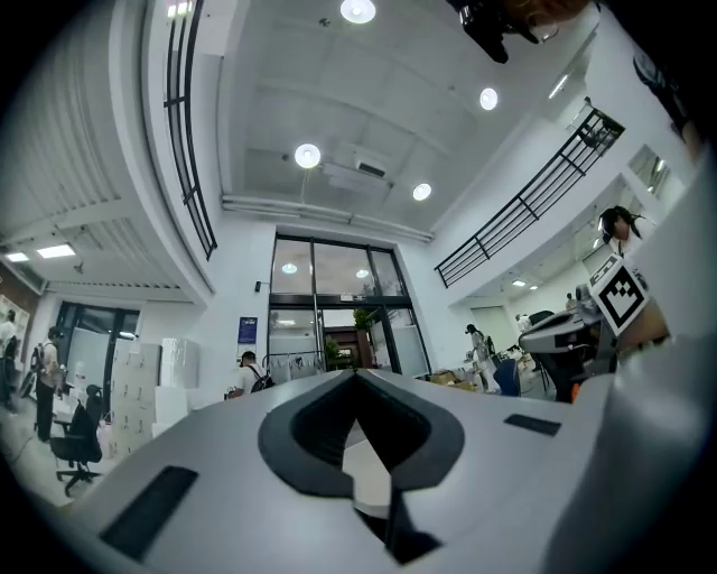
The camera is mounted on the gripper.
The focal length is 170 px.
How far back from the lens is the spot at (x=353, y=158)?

~297 cm

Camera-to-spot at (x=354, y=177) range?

~330 cm

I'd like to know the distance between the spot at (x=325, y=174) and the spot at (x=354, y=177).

~63 cm

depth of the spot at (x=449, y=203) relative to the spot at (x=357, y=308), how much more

~67 cm

